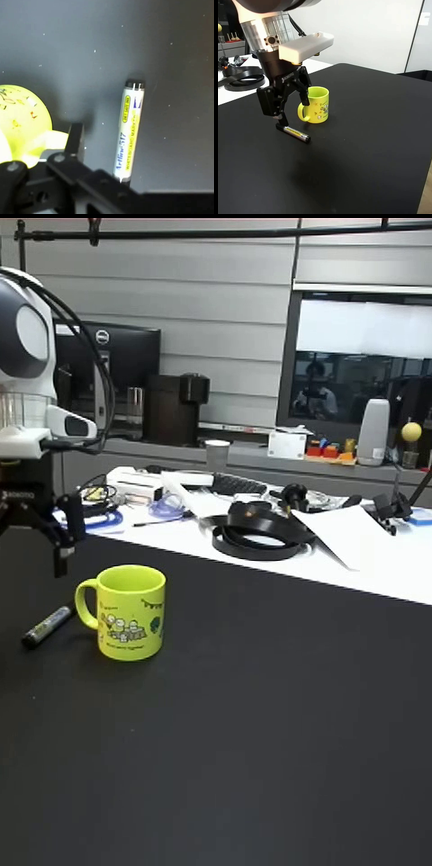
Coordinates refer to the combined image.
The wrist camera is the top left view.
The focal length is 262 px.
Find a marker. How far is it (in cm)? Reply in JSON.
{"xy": [129, 130], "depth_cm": 24.3}
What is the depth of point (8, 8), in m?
0.242
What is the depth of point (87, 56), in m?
0.244
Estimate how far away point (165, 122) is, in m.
0.249
